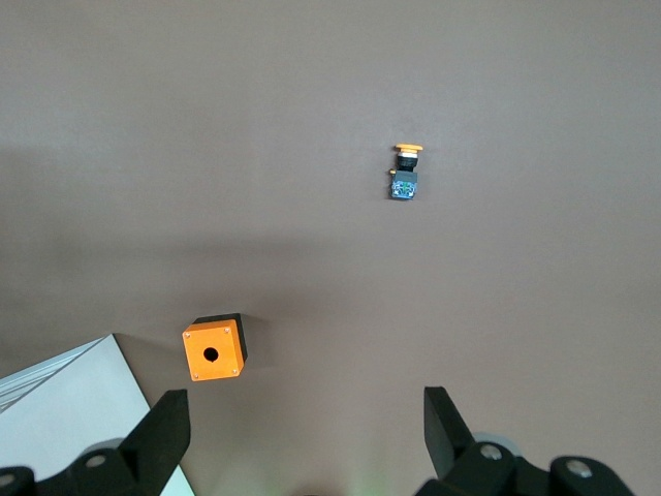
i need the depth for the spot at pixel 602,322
63.9 centimetres
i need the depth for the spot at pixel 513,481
9.7 centimetres
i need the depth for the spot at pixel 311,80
57.8 centimetres
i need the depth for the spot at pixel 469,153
59.5 centimetres
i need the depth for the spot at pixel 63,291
63.2 centimetres
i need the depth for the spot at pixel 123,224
61.5 centimetres
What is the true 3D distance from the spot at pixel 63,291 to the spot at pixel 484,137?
69.7 centimetres
